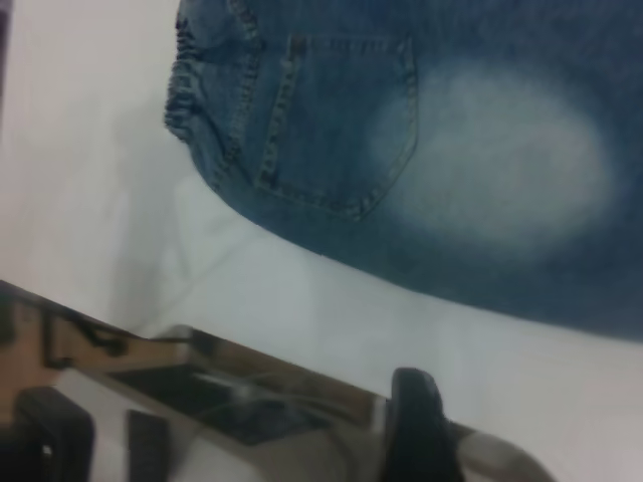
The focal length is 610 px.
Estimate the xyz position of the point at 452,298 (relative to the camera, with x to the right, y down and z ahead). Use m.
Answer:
(0.081, 0.031, 0.365)

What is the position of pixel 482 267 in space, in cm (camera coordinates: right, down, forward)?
(9.6, 1.2, 35.2)

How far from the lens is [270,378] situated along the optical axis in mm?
466

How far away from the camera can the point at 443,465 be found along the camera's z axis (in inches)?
3.50

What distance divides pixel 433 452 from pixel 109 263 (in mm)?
593

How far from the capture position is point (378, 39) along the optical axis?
1.304ft

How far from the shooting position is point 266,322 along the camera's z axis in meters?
0.47

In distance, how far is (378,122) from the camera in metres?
0.40

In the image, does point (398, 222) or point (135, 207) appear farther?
point (135, 207)

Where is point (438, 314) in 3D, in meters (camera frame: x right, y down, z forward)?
(0.075, 0.042, 0.375)

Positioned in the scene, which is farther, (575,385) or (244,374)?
(244,374)

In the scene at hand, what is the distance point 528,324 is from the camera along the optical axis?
1.108 ft

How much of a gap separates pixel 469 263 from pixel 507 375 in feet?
0.22

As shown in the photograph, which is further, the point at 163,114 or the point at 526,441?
the point at 163,114

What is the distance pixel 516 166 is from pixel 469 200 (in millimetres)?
33

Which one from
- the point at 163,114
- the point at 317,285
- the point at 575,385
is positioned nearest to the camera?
the point at 575,385

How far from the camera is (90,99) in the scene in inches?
26.68

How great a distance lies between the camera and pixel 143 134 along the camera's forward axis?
603 mm

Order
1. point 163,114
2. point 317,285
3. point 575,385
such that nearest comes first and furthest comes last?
point 575,385 → point 317,285 → point 163,114

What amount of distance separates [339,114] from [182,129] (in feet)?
0.57

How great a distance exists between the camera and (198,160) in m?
0.52

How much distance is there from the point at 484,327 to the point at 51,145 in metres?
0.59

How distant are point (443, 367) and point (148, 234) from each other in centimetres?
33.5
